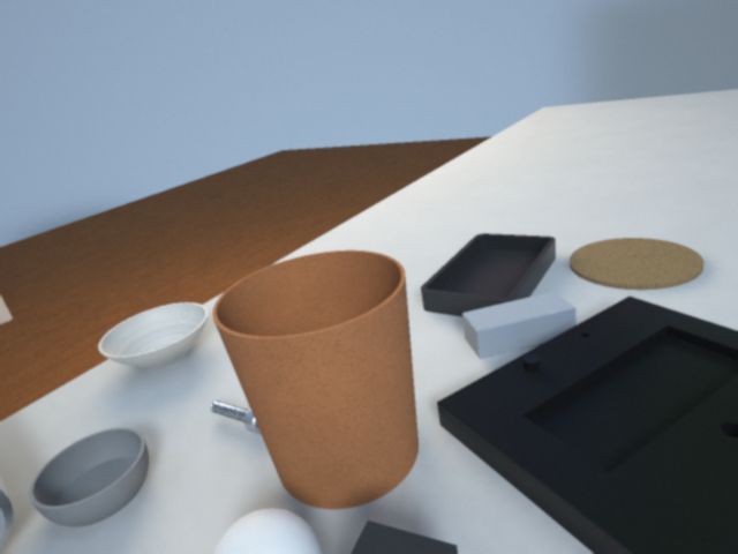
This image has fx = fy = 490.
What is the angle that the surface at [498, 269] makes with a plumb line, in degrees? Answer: 90
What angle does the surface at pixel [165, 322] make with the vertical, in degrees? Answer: 43
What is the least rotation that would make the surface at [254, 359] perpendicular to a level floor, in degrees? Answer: 4
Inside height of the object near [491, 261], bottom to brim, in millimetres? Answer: 14
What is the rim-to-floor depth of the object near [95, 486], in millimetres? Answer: 17
